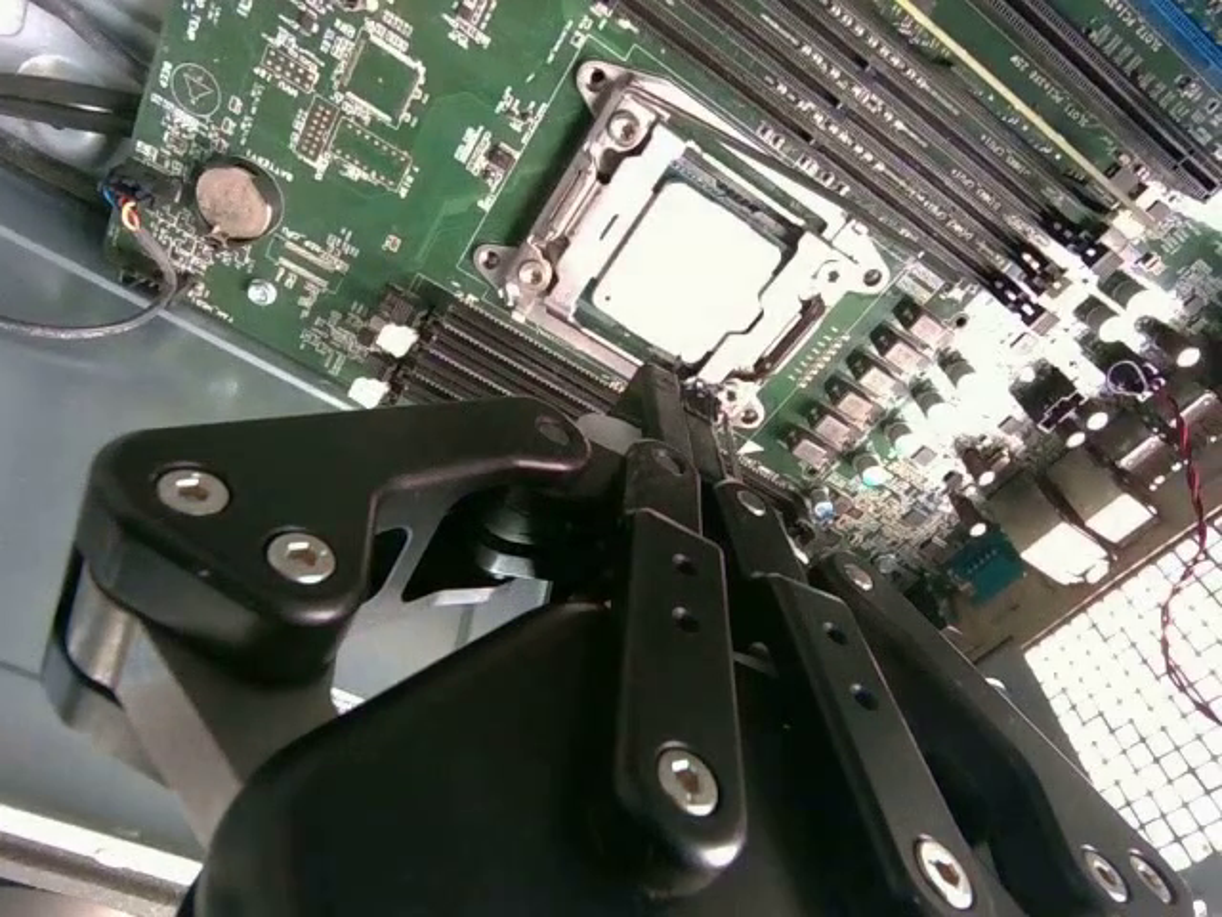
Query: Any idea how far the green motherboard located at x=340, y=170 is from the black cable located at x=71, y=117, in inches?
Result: 3.0 inches
